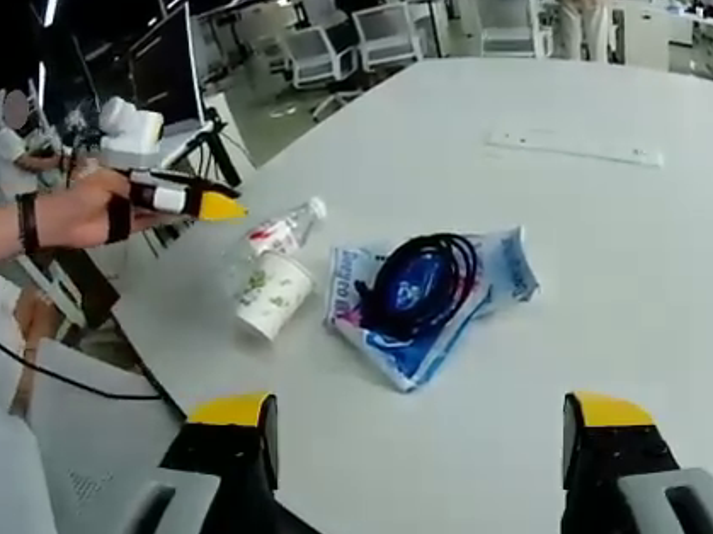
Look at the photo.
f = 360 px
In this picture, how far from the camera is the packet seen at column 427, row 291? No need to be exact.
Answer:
About 13 inches.
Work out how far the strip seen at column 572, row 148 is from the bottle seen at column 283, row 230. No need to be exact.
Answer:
About 17 inches.
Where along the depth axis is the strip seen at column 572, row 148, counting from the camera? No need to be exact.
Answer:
About 18 inches.
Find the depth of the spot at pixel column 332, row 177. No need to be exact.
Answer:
About 24 inches.
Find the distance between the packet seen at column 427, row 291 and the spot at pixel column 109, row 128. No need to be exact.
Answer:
About 14 inches.
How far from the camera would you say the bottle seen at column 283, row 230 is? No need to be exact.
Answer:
About 17 inches.
